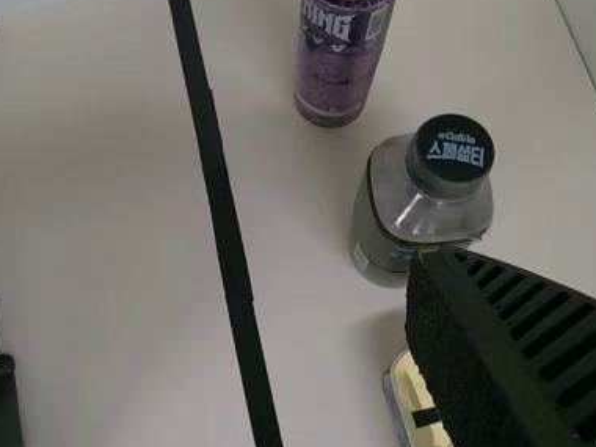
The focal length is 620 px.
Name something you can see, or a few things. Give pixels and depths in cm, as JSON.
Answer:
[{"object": "tin", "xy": [432, 441], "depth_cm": 37.3}]

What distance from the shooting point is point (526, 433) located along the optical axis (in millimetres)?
71

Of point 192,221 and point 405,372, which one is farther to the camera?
point 192,221

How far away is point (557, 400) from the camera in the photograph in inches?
3.01

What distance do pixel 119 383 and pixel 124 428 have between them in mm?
31

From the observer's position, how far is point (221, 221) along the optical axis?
18.18 inches

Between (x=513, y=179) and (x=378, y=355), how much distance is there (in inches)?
6.79

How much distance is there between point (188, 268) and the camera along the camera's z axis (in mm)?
448

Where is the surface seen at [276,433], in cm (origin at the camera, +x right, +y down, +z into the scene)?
(-1.5, 14.1, 41.3)

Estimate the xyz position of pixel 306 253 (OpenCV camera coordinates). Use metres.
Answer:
(0.006, 0.022, 0.457)

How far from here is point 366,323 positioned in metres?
0.442

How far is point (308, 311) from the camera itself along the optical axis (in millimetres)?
443

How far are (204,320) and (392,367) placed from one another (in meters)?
0.136

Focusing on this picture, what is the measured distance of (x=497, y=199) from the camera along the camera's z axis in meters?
0.478

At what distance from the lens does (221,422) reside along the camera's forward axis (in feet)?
1.356

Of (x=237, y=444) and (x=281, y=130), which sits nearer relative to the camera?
(x=237, y=444)

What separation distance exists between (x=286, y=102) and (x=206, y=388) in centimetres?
23.1
